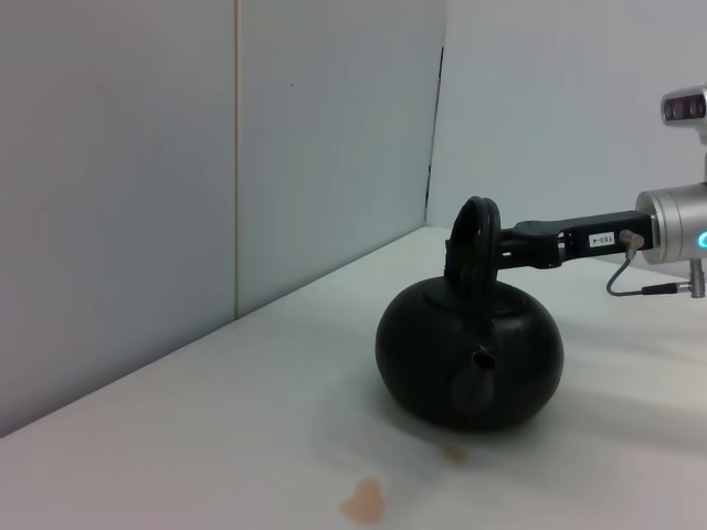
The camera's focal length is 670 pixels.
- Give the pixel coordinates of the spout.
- 475,382
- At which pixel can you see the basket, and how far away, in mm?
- I don't see the basket anywhere in the frame.
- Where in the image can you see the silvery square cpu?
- I don't see any silvery square cpu in this image.
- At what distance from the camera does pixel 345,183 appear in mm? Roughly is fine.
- That's 736 millimetres.
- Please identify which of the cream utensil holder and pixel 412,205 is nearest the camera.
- I can't spot any cream utensil holder.
